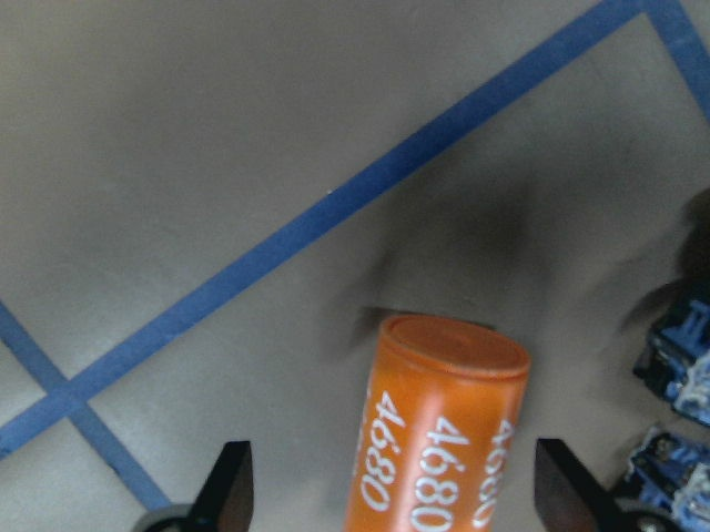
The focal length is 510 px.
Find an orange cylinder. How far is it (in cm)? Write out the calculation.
Pixel: (447, 377)
Opposite edges: (363, 418), (508, 446)
Apparent span = √((508 − 363)² + (446 − 418)²) = 148 px
Actual span ≈ 4.3 cm
Distance from the camera = focal length × actual span ÷ apparent span = 510 × 4.3 ÷ 148 = 14.8 cm
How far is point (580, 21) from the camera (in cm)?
16.0
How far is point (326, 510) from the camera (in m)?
0.195
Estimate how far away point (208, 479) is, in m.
0.120
